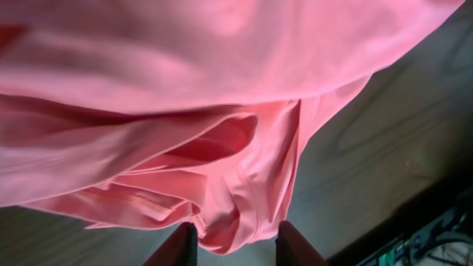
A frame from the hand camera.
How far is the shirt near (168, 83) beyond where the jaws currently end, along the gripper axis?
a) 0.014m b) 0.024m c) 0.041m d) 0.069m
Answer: d) 0.069m
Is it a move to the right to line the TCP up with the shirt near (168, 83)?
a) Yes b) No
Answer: b) No
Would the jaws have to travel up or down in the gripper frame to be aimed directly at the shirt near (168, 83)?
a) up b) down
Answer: a) up
